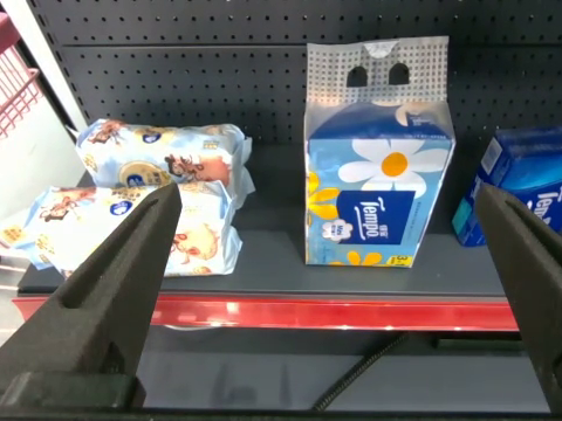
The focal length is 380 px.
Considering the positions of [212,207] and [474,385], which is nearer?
[212,207]

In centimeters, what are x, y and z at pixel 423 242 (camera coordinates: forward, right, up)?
(50.6, 19.0, -4.3)

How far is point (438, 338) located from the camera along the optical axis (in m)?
0.797

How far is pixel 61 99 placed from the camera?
0.621 metres

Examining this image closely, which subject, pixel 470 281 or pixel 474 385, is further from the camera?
pixel 474 385

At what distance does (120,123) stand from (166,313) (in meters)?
0.260

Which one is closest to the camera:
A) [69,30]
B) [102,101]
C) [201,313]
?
[201,313]

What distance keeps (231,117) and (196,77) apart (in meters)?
0.079

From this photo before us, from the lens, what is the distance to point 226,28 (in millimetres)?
520

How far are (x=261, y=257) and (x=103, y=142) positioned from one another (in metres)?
0.254

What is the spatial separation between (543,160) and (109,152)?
514 millimetres

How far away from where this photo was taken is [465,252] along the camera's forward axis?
496 millimetres

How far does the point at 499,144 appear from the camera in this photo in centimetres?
40.9

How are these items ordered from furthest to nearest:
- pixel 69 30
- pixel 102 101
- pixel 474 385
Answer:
pixel 474 385 → pixel 102 101 → pixel 69 30

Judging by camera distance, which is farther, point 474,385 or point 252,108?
point 474,385

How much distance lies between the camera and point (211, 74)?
0.568 metres

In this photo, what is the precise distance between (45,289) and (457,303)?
0.506m

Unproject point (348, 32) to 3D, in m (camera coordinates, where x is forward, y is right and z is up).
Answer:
(0.514, 0.091, 0.241)

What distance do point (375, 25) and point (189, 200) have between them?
0.337 metres

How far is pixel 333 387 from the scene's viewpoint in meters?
0.752

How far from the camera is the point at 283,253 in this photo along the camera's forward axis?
502 mm

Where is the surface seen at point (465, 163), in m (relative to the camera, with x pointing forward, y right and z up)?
(0.591, 0.290, 0.074)

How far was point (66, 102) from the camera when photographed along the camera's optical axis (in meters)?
0.621
